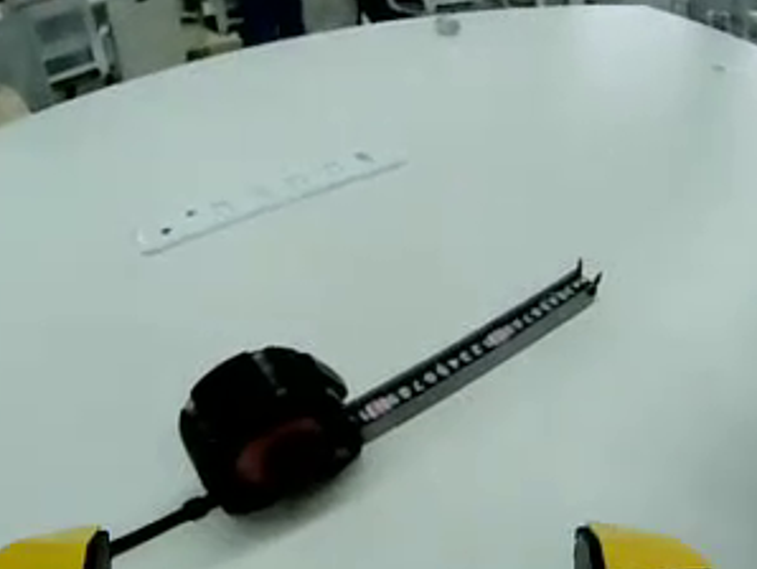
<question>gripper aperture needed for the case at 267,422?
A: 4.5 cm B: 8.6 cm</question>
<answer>B</answer>
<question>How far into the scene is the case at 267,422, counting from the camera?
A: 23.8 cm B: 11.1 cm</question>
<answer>A</answer>
